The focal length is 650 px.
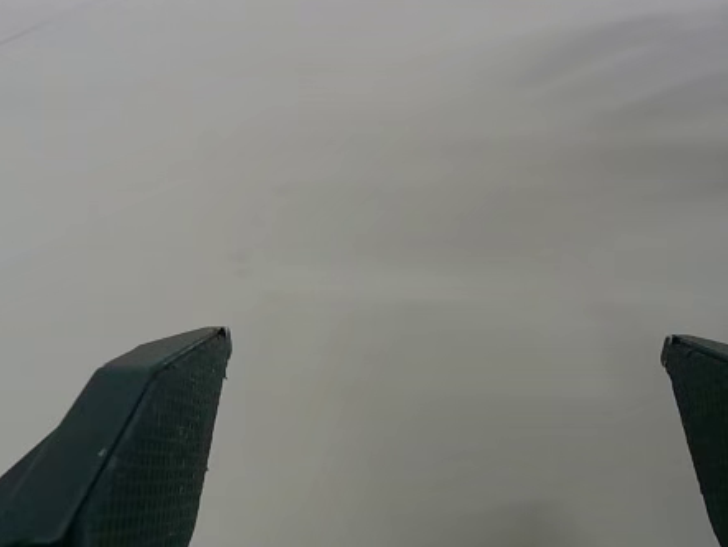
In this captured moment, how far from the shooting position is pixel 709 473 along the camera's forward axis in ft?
0.271

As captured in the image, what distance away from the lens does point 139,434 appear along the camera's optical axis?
0.068 metres

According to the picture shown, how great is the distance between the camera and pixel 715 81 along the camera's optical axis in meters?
0.217

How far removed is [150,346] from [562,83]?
18.9 centimetres

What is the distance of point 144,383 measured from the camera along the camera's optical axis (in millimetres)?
72

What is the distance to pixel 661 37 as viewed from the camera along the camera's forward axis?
0.245 m

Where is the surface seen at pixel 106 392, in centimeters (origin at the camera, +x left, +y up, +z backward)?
(2.8, -1.3, -7.1)

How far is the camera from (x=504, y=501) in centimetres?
10.3

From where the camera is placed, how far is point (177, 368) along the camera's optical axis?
79 mm

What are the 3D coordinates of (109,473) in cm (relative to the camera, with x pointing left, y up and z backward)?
(2.4, -1.9, -6.3)

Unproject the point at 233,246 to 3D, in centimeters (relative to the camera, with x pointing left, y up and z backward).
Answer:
(3.7, 0.7, -18.7)

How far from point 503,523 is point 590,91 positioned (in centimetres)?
17.1

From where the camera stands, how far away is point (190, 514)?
0.268 ft

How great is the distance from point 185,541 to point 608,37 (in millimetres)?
241

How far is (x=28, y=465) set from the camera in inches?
2.49
